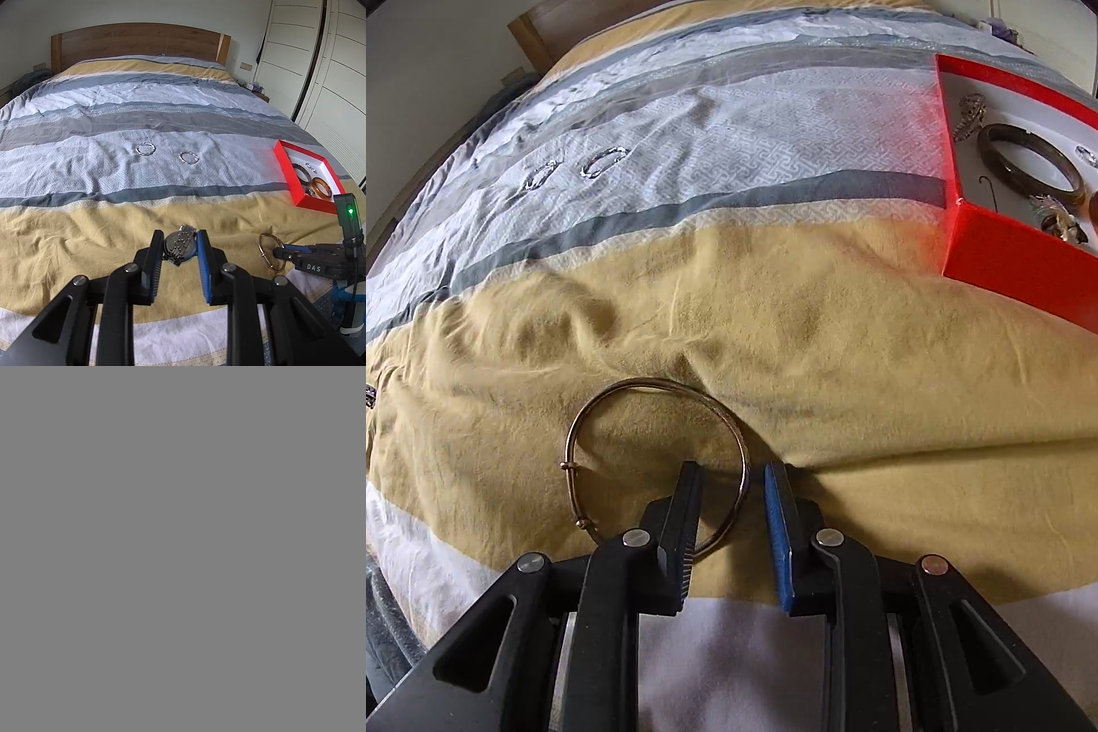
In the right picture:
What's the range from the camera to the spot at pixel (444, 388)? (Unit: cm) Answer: Maybe 15.5 centimetres.
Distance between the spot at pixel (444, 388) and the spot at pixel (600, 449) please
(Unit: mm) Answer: Approximately 134 millimetres.
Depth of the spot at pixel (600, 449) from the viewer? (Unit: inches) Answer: It's 4.5 inches away.
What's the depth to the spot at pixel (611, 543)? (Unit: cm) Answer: The camera is 7.2 centimetres from the spot at pixel (611, 543).
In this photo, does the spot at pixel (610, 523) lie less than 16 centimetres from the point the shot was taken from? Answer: yes
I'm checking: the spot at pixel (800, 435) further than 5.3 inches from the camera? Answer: no
